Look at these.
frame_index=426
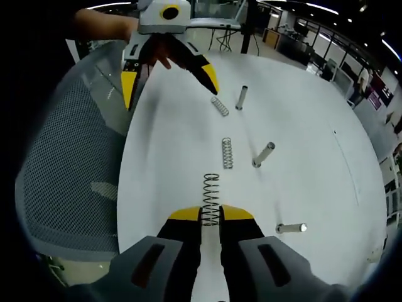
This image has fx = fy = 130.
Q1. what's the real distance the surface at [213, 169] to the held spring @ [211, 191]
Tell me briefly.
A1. It's about 3.7 cm.

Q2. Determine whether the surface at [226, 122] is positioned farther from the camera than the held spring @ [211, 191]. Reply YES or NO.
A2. YES

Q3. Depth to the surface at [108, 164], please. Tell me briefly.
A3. That's 19.2 cm.

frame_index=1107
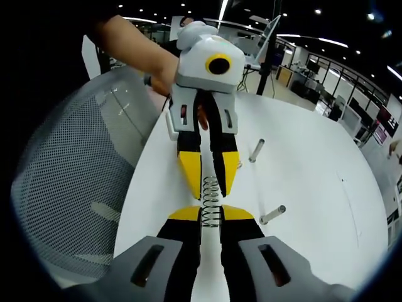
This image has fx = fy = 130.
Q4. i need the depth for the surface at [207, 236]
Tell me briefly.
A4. 16.2 cm from the camera.

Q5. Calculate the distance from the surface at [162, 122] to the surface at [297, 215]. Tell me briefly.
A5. 38.4 cm

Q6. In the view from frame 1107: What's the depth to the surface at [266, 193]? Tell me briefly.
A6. About 22.2 cm.

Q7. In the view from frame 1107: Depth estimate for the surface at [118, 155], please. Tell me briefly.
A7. About 21.4 cm.

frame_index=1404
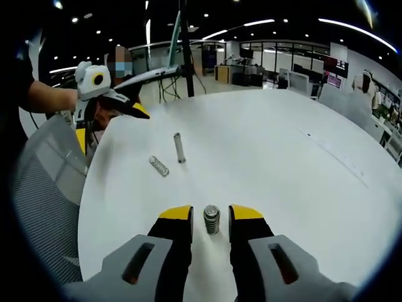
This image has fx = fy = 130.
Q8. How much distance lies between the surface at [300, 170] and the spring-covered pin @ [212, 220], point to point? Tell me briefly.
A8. Straight line: 20.9 cm.

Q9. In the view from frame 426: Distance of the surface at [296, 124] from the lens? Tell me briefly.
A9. Somewhere near 27.9 cm.

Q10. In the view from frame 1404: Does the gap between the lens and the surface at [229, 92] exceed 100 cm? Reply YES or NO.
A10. NO

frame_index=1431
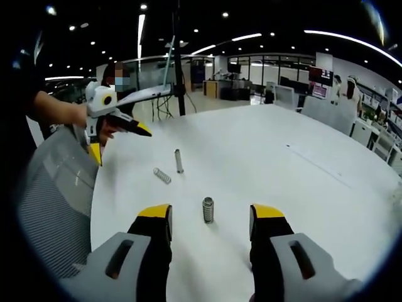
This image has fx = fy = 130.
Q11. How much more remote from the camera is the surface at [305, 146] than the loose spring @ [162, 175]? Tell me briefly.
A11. Looks like 11.8 cm.

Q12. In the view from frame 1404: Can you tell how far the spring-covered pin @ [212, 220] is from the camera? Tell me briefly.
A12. About 11.0 cm.

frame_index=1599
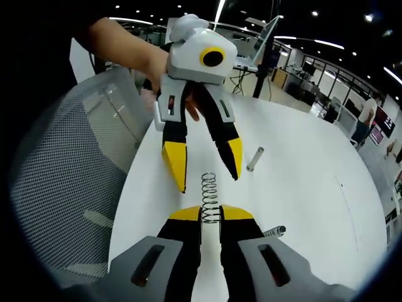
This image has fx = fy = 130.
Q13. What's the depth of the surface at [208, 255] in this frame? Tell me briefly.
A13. The surface at [208, 255] sits about 13.7 cm away.

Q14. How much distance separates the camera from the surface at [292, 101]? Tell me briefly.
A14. Roughly 334.8 cm.

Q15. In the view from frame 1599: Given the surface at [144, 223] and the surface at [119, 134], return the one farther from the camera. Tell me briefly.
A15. Farther: the surface at [119, 134]

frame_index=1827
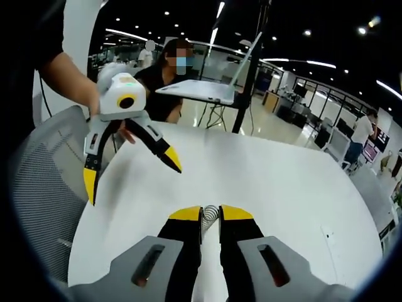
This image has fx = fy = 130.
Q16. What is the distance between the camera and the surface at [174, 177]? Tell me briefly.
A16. 30.1 cm or so.

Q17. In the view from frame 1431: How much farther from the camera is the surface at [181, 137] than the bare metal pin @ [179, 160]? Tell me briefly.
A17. Something like 17.7 cm.

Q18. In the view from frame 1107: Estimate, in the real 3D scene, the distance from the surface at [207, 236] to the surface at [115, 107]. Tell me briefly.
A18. Looks like 28.5 cm.

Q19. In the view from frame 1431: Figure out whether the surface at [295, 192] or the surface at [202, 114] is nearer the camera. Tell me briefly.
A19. The surface at [295, 192] is nearer.

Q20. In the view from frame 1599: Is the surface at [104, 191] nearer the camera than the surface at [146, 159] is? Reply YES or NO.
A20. YES

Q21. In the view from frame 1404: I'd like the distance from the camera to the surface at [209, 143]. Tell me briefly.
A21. 30.0 cm, roughly.

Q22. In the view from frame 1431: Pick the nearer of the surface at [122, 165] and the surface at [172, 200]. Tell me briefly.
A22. Going with the surface at [172, 200].

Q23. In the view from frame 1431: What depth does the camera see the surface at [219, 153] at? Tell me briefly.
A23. 37.6 cm or so.

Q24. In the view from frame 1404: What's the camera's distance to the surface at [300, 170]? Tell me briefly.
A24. About 21.4 cm.

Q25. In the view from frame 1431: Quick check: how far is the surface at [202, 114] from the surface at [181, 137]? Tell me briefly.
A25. Roughly 30.7 cm in a straight line.

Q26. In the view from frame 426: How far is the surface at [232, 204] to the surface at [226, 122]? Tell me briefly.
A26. Estimated: 15.2 cm.

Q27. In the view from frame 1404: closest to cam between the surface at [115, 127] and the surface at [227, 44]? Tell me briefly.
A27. The surface at [115, 127].

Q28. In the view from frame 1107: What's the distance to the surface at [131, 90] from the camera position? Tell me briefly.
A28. 26.1 cm from the camera.

